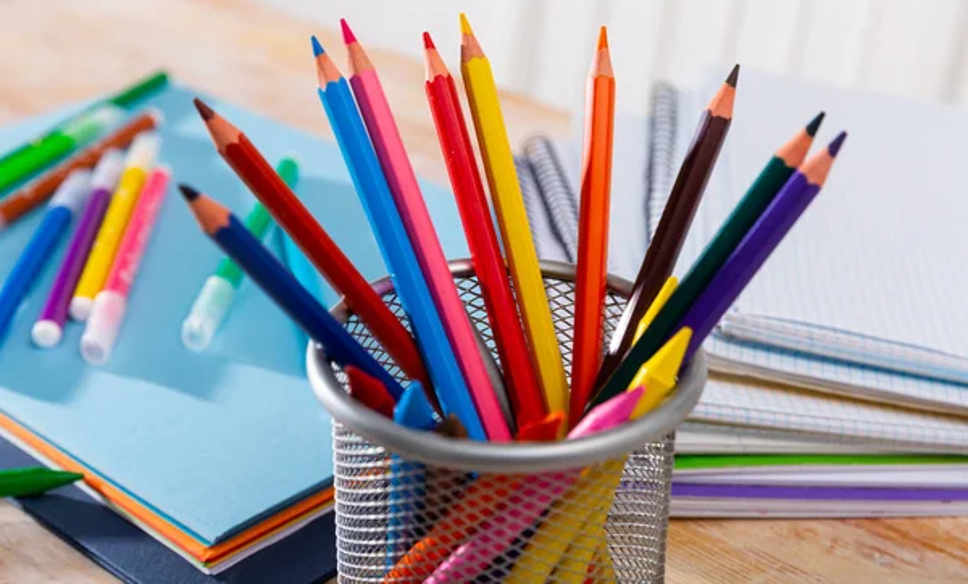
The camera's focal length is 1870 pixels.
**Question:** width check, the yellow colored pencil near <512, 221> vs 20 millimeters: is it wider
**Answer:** no

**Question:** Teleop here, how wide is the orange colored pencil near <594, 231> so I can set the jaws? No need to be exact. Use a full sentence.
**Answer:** From the image, the width of the orange colored pencil near <594, 231> is estimated at 7 millimeters.

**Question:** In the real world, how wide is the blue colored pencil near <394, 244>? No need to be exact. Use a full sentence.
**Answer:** The width of the blue colored pencil near <394, 244> is 7 millimeters.

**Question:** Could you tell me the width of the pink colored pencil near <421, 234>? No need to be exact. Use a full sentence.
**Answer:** The true width of the pink colored pencil near <421, 234> is 6 millimeters.

